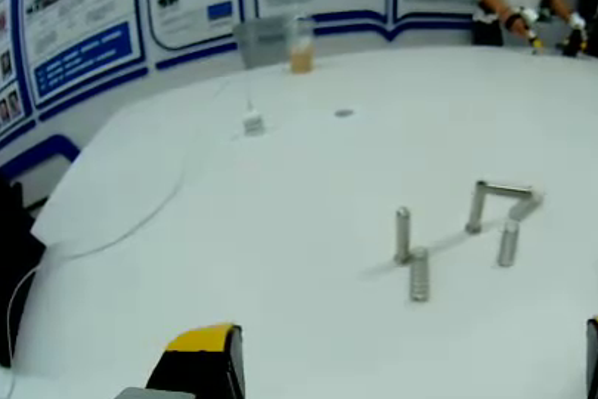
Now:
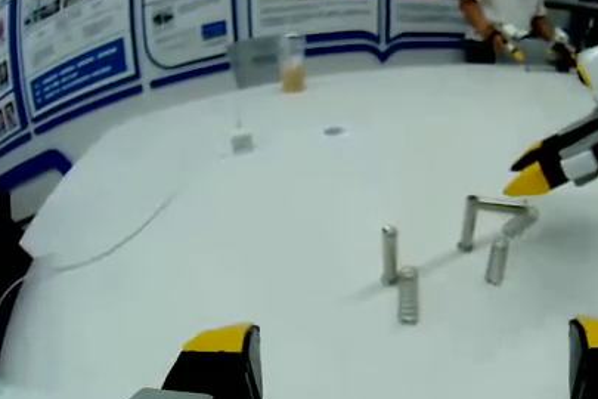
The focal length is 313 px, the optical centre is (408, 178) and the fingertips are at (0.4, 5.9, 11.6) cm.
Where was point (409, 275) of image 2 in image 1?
[420, 255]
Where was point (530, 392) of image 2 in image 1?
[536, 372]
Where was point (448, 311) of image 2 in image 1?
[458, 290]
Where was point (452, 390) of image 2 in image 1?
[461, 366]
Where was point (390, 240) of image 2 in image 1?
[403, 221]
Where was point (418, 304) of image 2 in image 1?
[429, 283]
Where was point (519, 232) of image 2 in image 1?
[524, 216]
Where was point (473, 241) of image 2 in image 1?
[481, 223]
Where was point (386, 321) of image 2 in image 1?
[396, 299]
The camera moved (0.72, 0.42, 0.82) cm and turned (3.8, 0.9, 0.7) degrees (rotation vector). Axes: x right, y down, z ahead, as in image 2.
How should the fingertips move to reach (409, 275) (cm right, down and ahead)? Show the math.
Match in image 1: (420, 255)
Lens distortion: small
Without the rotation = (420, 255) rotated by (-3.8, -0.9, -0.7) degrees = (416, 277)
Shift in x = 416 - 409 = 7 px, too small to triangulate
Estimated depth ≈ 26.1 cm
Right of the camera ≈ 0.1 cm
Down from the camera ≈ 8.4 cm
Offset = (right, down, depth) - fingertips = (0.1, 8.4, 26.1) - (0.4, 5.9, 11.6) = (-0.3, 2.5, 14.5) cm
Between the fingers? no
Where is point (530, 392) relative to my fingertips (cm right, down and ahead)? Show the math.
Match in image 1: (536, 372)
Lens distortion: too large to triangulate
Estimated depth ≈ 16.6 cm
Right of the camera ≈ 8.4 cm
Down from the camera ≈ 14.7 cm
Offset = (right, down, depth) - fingertips = (8.4, 14.7, 16.6) - (0.4, 5.9, 11.6) = (8.0, 8.8, 5.0) cm
Between the fingers? no
